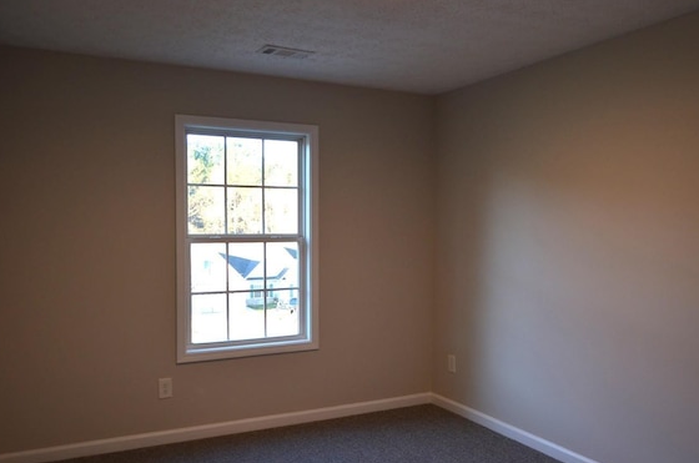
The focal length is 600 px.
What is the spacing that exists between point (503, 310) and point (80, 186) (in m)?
2.80

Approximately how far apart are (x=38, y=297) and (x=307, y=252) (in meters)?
1.72

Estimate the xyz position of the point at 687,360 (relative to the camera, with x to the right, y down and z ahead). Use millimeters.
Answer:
(1628, 620, 2856)

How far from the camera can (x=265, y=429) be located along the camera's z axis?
13.5 feet

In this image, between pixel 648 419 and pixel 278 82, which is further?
pixel 278 82

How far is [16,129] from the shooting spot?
351cm

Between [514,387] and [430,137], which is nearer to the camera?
[514,387]

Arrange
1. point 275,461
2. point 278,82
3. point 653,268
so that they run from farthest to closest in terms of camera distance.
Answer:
1. point 278,82
2. point 275,461
3. point 653,268

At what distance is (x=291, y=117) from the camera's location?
4234 mm

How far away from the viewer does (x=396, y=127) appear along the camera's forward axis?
461 centimetres

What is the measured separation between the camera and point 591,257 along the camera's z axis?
3.39 meters

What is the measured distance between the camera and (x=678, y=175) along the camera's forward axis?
9.58ft

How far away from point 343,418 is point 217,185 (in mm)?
1889

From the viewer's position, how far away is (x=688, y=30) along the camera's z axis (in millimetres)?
2874

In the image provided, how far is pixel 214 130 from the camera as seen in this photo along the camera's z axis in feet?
13.3

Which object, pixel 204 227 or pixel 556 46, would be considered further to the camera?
pixel 204 227

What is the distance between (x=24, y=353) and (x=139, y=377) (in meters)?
0.66

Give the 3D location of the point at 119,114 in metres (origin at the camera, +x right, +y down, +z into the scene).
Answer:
(-1.41, -0.72, 3.75)

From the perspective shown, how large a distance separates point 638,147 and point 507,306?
1366 millimetres

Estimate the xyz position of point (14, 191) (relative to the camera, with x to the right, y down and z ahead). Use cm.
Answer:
(-192, -23, 350)

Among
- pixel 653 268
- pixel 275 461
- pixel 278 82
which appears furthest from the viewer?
pixel 278 82

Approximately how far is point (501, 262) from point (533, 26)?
5.26ft

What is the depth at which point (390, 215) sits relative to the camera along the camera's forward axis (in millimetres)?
4587
